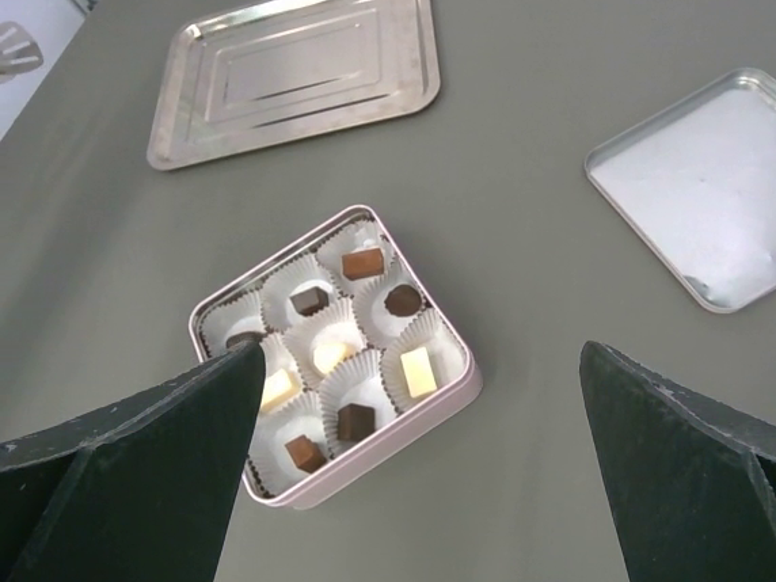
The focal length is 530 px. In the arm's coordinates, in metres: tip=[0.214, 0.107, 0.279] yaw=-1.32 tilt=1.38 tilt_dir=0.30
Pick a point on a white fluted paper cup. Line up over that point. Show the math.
White fluted paper cup: at (354, 383)
Where the gripper would land: (508, 485)
Gap right in the image ≈ -0.115 m
Gap up in the image ≈ 0.078 m
Image right, in the arm's axes = (cos(yaw), sin(yaw)) = (cos(-1.32), sin(-1.32)) = (0.248, -0.969)
Image up, in the arm's axes = (-sin(yaw), cos(yaw)) = (0.969, 0.248)
Move = gap right * image right + gap up * image up = -0.115 * (0.248, -0.969) + 0.078 * (0.969, 0.248) = (0.047, 0.131) m
Target = tip + move = (0.214, 0.107) + (0.047, 0.131) = (0.261, 0.238) m
Length of the move = sqrt(0.047^2 + 0.131^2) = 0.139 m
Lined up already (within 0.02 m)? 0.139 >= 0.02, so no
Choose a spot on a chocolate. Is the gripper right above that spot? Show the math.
Chocolate: at (357, 425)
Where the gripper would land: (508, 485)
Gap right in the image ≈ -0.109 m
Gap up in the image ≈ 0.043 m
Image right, in the arm's axes = (cos(yaw), sin(yaw)) = (cos(-1.32), sin(-1.32)) = (0.248, -0.969)
Image up, in the arm's axes = (-sin(yaw), cos(yaw)) = (0.969, 0.248)
Move = gap right * image right + gap up * image up = -0.109 * (0.248, -0.969) + 0.043 * (0.969, 0.248) = (0.015, 0.116) m
Target = tip + move = (0.214, 0.107) + (0.015, 0.116) = (0.229, 0.223) m
Length of the move = sqrt(0.015^2 + 0.116^2) = 0.117 m
Lined up (within 0.02 m)? 0.117 >= 0.02, so no
